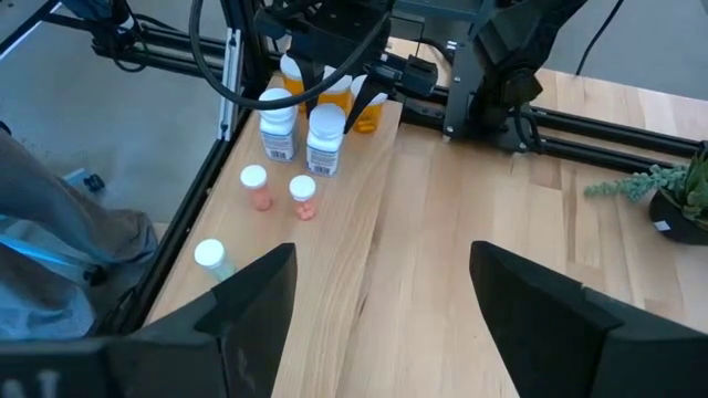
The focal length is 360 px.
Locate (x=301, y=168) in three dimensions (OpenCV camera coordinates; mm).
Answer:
(-65, -33, 449)

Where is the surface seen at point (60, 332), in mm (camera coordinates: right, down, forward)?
(-760, 356, 913)

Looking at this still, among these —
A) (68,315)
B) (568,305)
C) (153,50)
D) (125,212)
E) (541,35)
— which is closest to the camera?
(568,305)

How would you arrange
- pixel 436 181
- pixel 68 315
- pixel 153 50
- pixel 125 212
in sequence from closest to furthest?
pixel 436 181 → pixel 153 50 → pixel 68 315 → pixel 125 212

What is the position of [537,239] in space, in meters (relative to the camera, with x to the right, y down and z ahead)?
(0.242, 0.058, 0.467)

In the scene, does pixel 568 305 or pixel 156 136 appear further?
pixel 156 136

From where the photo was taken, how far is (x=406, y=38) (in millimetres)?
650

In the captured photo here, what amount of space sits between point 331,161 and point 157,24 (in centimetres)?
43.7

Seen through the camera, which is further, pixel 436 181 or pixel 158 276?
pixel 436 181

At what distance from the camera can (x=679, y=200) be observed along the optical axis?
1.396 ft

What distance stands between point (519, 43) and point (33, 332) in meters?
1.227

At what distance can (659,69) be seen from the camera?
194.5 centimetres

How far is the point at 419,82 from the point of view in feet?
1.088

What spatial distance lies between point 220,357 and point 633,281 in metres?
0.545

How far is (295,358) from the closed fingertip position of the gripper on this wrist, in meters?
0.282

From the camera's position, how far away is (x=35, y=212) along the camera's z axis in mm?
880

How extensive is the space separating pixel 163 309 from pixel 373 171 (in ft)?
0.916

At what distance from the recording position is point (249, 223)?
16.16 inches

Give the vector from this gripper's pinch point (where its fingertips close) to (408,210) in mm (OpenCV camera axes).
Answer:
(64, 2, 369)

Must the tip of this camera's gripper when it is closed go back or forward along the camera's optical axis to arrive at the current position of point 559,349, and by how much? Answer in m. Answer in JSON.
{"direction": "back", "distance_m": 0.042}

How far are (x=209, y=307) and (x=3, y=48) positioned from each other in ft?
7.954

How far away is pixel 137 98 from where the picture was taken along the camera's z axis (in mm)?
1600

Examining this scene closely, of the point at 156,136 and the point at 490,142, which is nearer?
the point at 490,142

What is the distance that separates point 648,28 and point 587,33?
0.477 meters

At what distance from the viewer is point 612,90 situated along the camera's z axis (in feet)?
1.985

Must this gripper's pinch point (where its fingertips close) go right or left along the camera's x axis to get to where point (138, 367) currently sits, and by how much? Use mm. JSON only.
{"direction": "left", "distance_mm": 34}

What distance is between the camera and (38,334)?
35.20 inches
